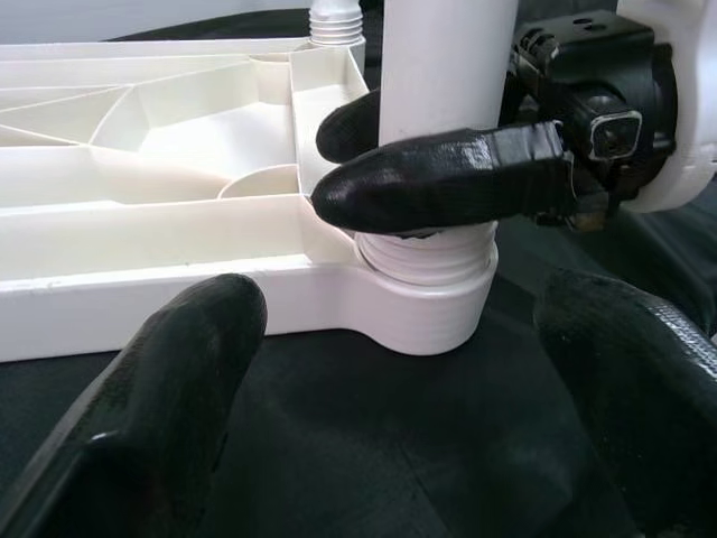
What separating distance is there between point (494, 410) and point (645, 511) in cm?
7.2

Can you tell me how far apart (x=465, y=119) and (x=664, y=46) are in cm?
5.7

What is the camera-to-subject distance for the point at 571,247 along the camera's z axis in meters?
0.210

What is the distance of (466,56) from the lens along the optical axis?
3.83 inches

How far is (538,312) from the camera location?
0.095m

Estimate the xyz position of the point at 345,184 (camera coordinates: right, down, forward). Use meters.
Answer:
(-0.004, -0.020, 0.107)

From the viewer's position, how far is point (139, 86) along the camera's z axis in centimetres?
27.0

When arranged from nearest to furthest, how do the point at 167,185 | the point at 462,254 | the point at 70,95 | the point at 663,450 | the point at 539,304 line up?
the point at 663,450, the point at 539,304, the point at 462,254, the point at 167,185, the point at 70,95

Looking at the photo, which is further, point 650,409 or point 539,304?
point 539,304

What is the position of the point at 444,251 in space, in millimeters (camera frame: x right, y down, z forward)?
(22, -5, 124)

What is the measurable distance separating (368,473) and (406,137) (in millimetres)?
90

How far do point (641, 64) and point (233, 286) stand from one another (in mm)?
112

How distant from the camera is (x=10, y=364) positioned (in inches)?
5.66

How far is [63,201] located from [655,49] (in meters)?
0.227

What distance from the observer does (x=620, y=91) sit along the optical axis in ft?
0.367

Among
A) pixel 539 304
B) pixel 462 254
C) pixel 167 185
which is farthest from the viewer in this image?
pixel 167 185

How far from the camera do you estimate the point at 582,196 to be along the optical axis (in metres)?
0.112

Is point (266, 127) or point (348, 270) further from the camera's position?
point (266, 127)

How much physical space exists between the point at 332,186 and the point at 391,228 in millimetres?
18

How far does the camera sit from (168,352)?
0.213 ft

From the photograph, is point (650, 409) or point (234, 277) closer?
point (650, 409)

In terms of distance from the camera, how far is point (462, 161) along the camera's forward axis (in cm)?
10.0

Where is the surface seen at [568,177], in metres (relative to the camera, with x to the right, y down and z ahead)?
(0.048, -0.022, 0.106)
